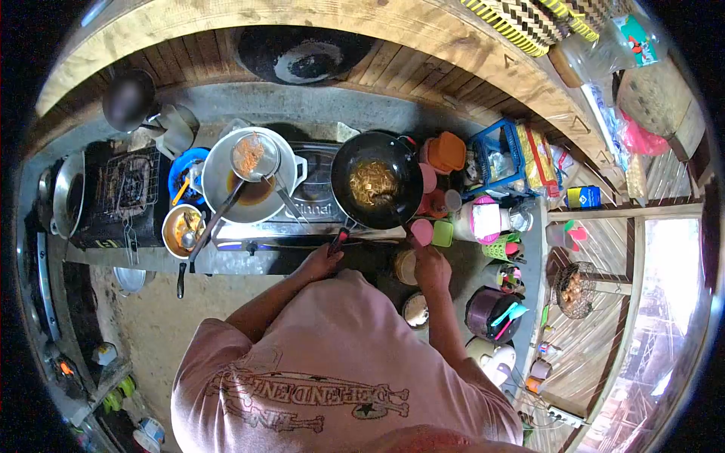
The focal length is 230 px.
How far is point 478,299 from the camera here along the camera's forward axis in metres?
1.035

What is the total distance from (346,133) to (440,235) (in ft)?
1.913

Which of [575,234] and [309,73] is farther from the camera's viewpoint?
[575,234]

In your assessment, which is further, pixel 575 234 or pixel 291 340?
pixel 575 234

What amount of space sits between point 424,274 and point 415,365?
29.3 centimetres

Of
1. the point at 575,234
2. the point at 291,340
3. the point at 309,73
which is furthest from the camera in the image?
the point at 575,234

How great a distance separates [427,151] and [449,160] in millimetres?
103

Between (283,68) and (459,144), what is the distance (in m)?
0.746

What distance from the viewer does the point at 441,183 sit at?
1.019 metres

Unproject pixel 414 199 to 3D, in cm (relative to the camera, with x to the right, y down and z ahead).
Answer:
(15.7, -11.8, 73.7)

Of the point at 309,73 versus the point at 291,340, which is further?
the point at 309,73

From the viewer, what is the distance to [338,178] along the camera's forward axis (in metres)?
0.664

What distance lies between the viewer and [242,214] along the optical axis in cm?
63.2

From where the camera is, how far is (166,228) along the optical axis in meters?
0.608

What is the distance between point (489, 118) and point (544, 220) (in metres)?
0.590

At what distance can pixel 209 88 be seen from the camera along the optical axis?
1.623 feet

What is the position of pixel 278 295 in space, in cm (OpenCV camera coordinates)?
(-20.0, 13.8, 49.3)

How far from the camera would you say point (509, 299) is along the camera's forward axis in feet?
3.070

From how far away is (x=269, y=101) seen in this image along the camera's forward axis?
643 mm

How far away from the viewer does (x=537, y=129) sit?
644 millimetres

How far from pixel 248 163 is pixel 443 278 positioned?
0.611 meters

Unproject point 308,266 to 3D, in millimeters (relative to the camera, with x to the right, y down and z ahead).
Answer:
(-144, 79, 565)

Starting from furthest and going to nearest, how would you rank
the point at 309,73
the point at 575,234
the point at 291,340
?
the point at 575,234 → the point at 309,73 → the point at 291,340
